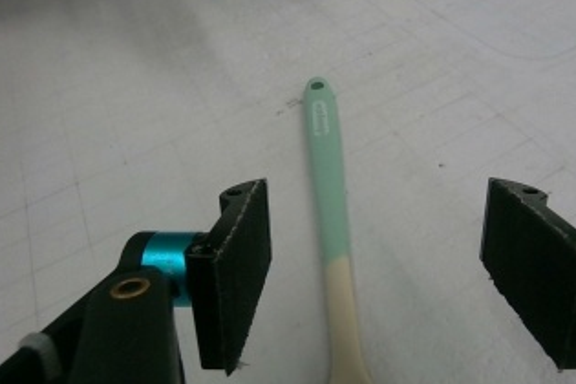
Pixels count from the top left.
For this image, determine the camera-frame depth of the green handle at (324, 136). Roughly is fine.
19 centimeters
